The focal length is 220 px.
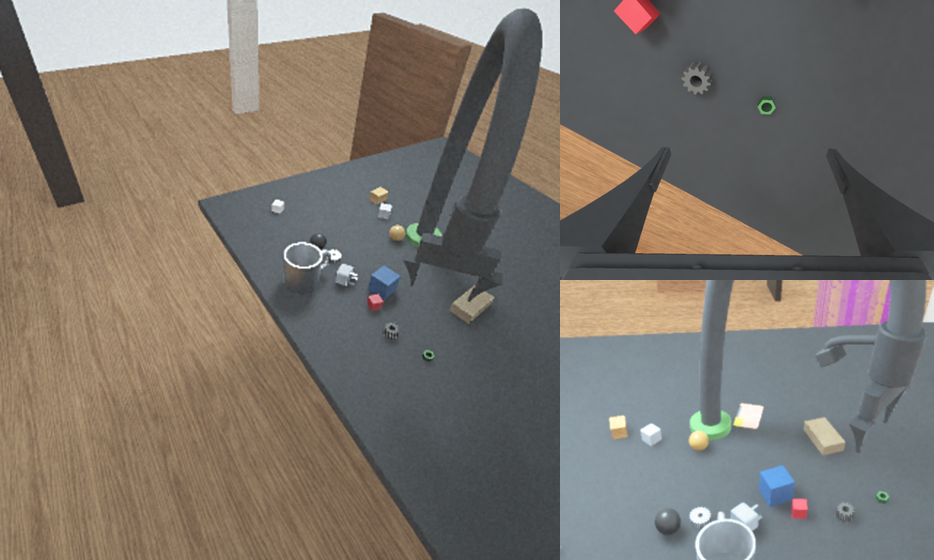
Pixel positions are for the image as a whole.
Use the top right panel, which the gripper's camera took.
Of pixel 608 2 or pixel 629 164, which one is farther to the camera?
pixel 629 164

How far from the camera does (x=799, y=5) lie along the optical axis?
20.9 centimetres

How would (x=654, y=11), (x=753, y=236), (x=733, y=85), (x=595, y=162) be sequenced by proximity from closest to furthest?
(x=654, y=11) → (x=733, y=85) → (x=595, y=162) → (x=753, y=236)

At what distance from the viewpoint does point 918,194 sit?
1.215 ft

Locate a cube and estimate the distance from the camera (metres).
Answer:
(637, 14), 0.196 metres

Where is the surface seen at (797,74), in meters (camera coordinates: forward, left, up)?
(0.250, -0.057, 0.075)

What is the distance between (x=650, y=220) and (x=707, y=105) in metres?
1.968

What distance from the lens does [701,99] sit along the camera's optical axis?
27.3 cm

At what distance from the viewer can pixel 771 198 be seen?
0.387 metres

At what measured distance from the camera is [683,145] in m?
0.319

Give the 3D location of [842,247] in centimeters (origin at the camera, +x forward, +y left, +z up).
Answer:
(48.5, -21.1, -23.8)

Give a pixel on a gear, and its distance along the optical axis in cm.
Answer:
[694, 82], 25.0 cm

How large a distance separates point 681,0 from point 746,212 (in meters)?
0.345

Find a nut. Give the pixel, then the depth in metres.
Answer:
[766,110], 0.273 metres

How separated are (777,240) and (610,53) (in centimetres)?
44.6

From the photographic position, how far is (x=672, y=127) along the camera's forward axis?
299 mm

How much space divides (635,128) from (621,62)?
0.091 meters

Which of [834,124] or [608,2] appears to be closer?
[608,2]

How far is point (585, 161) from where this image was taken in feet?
4.914

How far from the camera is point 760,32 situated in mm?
224
